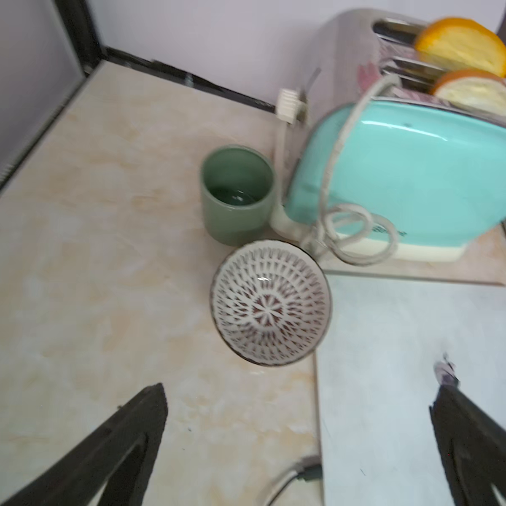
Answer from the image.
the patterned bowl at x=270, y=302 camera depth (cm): 30.0
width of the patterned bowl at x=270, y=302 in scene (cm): 11.2
